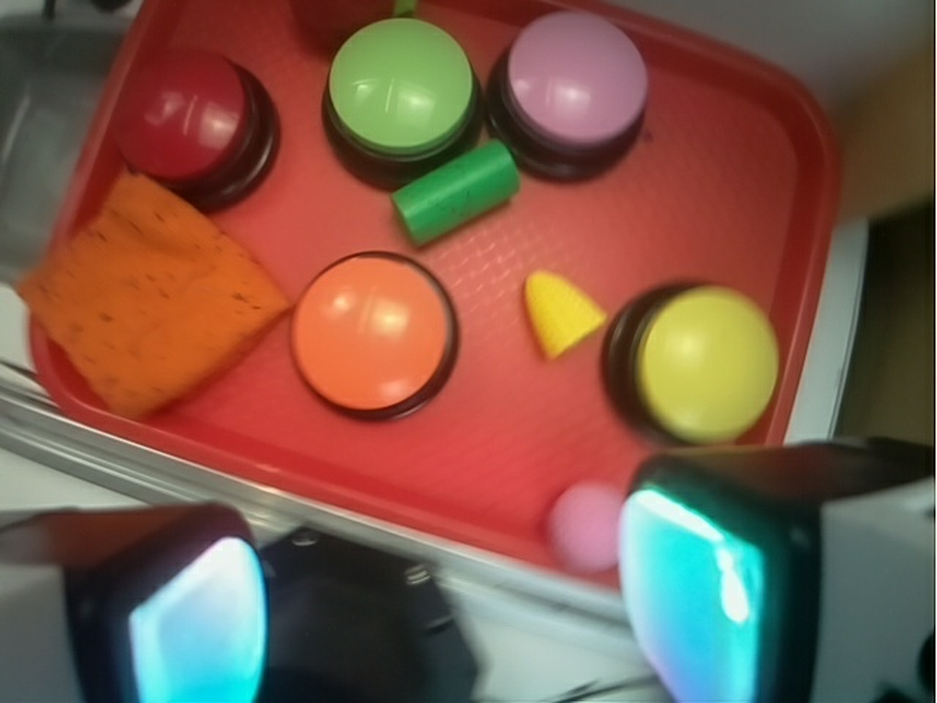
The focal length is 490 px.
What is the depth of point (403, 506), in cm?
24.4
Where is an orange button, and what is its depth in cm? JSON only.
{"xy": [375, 333], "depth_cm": 22.1}
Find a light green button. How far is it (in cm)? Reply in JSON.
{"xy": [401, 73], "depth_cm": 22.7}
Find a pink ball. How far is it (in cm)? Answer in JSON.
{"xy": [583, 516], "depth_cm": 23.4}
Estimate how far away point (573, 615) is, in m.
0.249
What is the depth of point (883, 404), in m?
0.240
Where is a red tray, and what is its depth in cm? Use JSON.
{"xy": [723, 194], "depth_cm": 26.6}
